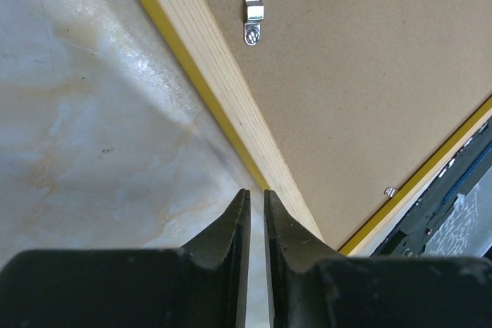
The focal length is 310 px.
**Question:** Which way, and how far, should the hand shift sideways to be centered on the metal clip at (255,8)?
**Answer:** Left by 1 mm.

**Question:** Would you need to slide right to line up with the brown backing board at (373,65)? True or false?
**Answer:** True.

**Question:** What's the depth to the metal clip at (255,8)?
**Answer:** 122 mm.

